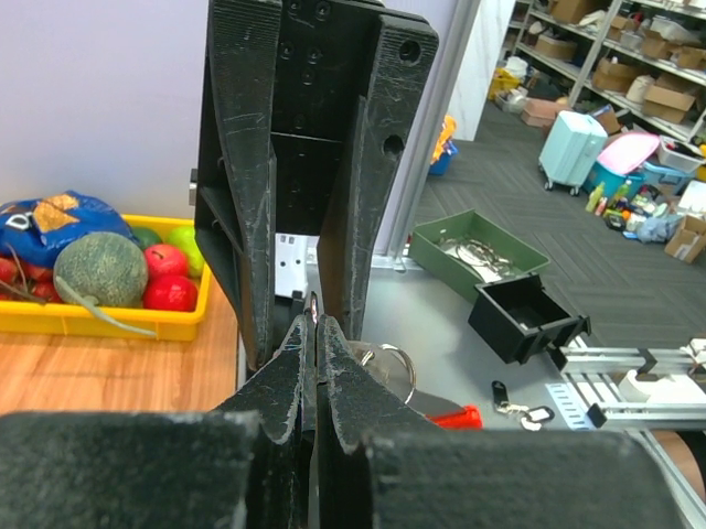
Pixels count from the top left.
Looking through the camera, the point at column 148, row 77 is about 692 millimeters away.
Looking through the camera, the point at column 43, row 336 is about 629 millimeters away.
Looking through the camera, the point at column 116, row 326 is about 587 millimeters away.
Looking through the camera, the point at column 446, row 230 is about 1012 millimeters away.
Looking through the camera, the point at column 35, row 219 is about 650 millimeters away.
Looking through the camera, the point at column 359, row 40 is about 170 millimeters away.
